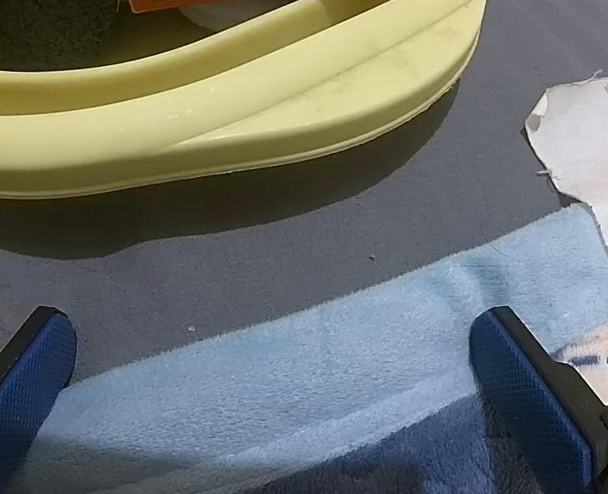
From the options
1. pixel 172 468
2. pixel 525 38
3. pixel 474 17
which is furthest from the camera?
pixel 525 38

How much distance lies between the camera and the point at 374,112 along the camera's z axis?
124 mm

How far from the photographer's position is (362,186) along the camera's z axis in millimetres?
160

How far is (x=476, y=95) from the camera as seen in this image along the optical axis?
0.607ft

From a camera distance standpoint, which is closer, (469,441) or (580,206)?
(469,441)

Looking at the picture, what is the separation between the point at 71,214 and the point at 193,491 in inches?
3.54

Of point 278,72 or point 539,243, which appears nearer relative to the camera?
point 278,72

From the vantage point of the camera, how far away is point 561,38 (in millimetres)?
204

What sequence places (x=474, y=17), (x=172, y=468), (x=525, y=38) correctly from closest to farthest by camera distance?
(x=172, y=468) < (x=474, y=17) < (x=525, y=38)

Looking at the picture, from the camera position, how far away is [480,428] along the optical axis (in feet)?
0.392

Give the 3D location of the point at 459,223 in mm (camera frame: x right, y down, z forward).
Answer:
(52, -7, 158)

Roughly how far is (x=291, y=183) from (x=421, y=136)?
54 mm

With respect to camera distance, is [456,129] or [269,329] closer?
[269,329]

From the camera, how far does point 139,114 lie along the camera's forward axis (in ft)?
0.346

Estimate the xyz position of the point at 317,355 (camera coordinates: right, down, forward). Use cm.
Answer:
(0.4, 2.9, 12.8)

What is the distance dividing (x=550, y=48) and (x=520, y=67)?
0.088 feet

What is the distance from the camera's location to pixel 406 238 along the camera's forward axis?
153 millimetres

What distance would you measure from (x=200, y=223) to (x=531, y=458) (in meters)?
0.112

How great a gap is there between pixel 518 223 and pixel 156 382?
0.128 m

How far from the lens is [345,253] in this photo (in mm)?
148

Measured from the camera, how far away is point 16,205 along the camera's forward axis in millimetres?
138

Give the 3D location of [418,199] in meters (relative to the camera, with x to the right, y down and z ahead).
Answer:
(0.039, -0.015, 0.161)

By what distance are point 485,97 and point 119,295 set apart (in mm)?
157
